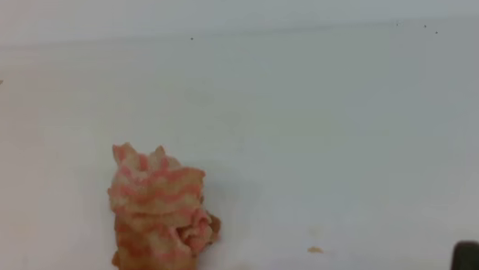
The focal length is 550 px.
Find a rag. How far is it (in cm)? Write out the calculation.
Pixel: (158, 217)
Endpoints: (114, 219), (209, 213)
Size in the image = sqrt((209 - 114)**2 + (219 - 213)**2) = 95 px
True size ~ 6.0 cm
Depth = focal length * true size / size in the image = 550 * 6.0 / 95 = 34.7 cm
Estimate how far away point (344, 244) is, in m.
0.37
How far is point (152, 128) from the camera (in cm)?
46.1
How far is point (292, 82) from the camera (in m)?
0.50
